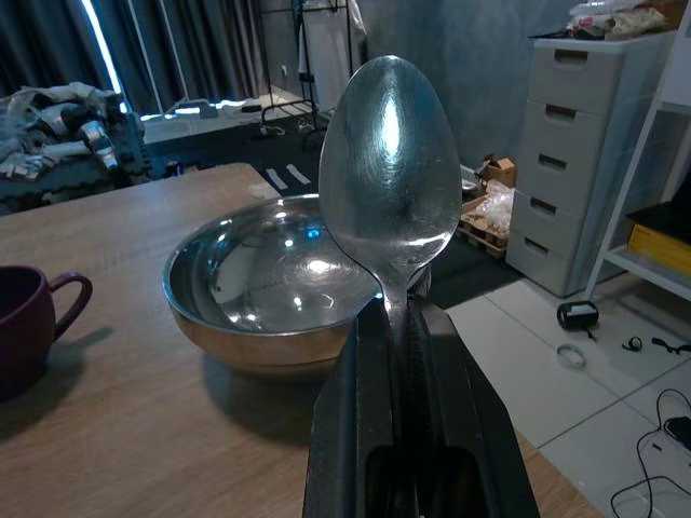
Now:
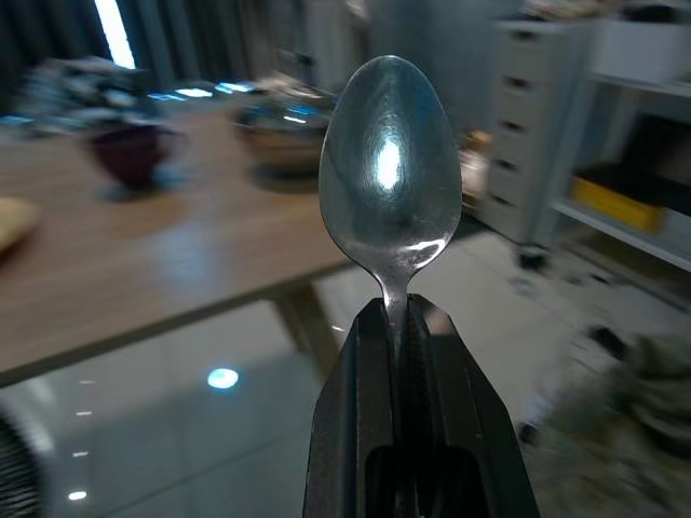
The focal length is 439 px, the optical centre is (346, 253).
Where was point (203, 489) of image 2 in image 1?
out of view
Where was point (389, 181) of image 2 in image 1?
moved
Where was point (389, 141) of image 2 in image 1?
moved
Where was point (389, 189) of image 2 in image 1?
moved
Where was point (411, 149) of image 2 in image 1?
moved
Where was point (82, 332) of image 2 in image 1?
out of view
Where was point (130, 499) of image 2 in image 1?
out of view
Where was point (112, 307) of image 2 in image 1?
out of view
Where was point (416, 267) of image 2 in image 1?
on the gripper
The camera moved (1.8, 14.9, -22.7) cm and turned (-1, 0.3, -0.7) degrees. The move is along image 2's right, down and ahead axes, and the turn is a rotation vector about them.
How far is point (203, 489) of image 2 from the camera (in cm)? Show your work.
Match in image 1: out of view, so can't triangulate
Depth ~ 90.6 cm
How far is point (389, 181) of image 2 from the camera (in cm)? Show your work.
Match in image 1: it moved, so can't triangulate
Depth ~ 12.4 cm
